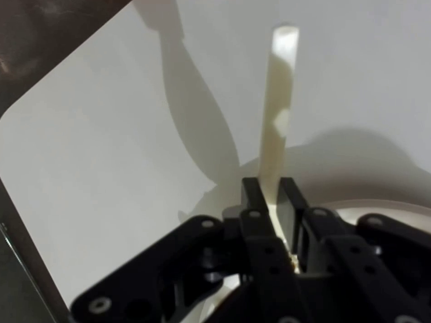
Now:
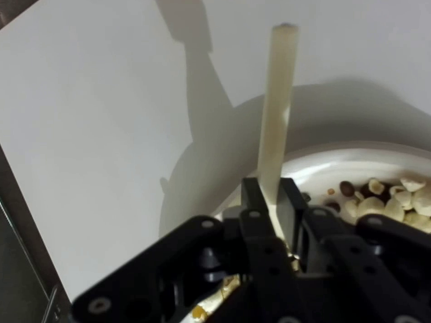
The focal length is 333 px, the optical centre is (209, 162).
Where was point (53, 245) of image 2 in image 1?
hidden
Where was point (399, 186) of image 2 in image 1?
hidden
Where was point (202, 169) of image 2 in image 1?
hidden
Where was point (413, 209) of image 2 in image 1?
hidden
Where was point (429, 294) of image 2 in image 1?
on the gripper
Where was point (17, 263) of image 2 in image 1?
[32, 308]
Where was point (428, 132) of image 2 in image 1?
[425, 184]
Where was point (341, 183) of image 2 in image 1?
hidden
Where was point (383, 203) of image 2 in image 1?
hidden
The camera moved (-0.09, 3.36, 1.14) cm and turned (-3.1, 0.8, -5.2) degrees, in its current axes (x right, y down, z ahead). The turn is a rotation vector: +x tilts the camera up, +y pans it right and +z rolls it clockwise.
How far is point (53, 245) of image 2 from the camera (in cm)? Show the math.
Same point in image 1: hidden, so can't triangulate
Depth by eye: about 27.3 cm
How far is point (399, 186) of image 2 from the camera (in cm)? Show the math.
Same point in image 1: hidden, so can't triangulate
Depth by eye: about 19.4 cm
